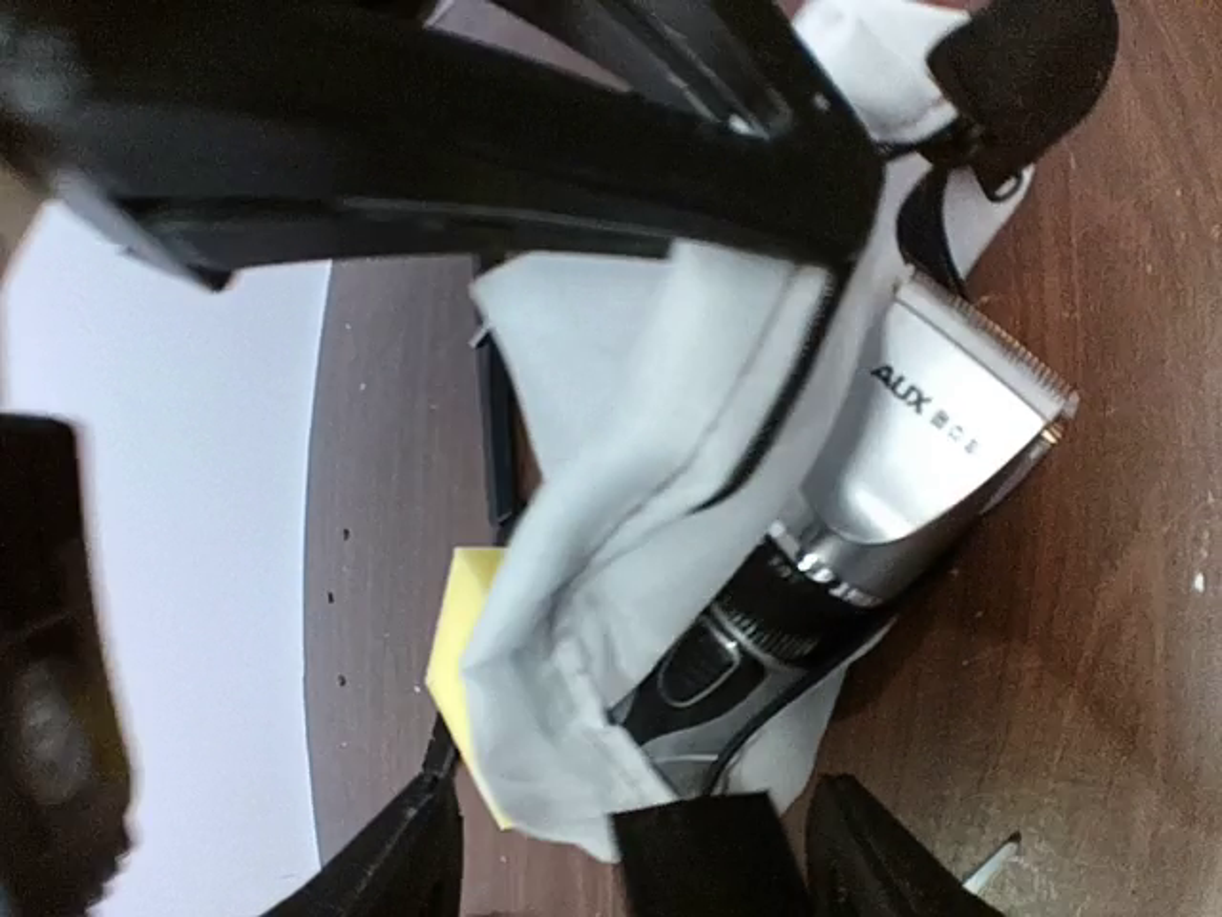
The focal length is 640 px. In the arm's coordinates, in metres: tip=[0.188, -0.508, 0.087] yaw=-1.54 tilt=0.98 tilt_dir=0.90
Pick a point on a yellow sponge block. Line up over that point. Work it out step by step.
Yellow sponge block: at (472, 568)
Going straight down, the gripper lands at: (667, 800)
Offset right in the picture ≈ -0.140 m
Offset up in the picture ≈ 0.038 m
Picture right, in the arm's axes = (cos(yaw), sin(yaw)) = (cos(-1.54), sin(-1.54)) = (0.031, -1.000)
Picture up, in the arm's axes = (-sin(yaw), cos(yaw)) = (1.000, 0.031)
Move = offset right * picture right + offset up * picture up = -0.140 * (0.031, -1.000) + 0.038 * (1.000, 0.031) = (0.034, 0.141) m
New position = tip + move = (0.188, -0.508) + (0.034, 0.141) = (0.222, -0.367) m
Distance to move = sqrt(0.034^2 + 0.141^2) = 0.145 m
Already lined up (within 0.02 m)? 0.145 >= 0.02, so no
